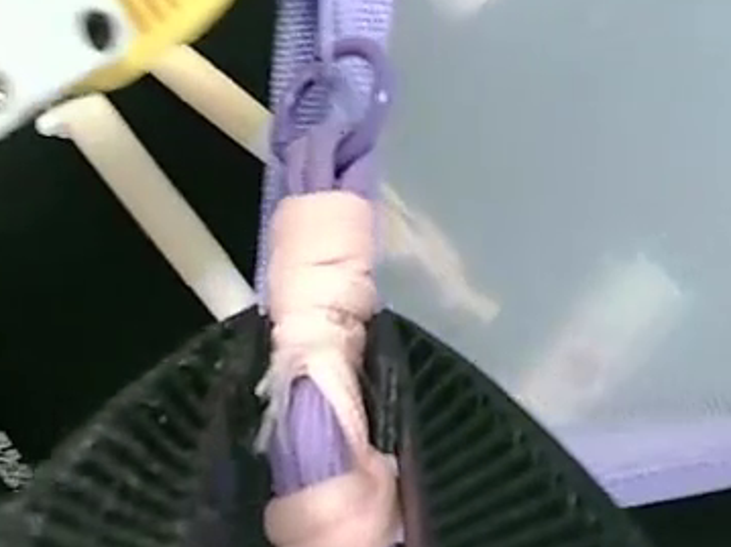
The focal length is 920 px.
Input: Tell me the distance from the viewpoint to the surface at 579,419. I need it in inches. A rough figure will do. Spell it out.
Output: eight inches
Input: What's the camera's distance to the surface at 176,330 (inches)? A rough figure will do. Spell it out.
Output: nine inches
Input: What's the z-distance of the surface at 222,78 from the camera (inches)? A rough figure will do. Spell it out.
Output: nine inches
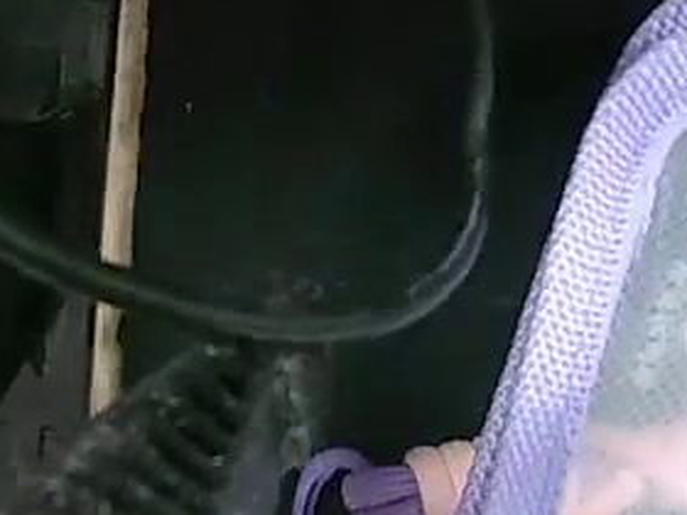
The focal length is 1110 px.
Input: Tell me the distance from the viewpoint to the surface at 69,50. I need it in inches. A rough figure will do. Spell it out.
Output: seven inches
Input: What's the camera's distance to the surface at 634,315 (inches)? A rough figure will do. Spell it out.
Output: seven inches
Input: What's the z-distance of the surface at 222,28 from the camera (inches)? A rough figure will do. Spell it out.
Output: seven inches
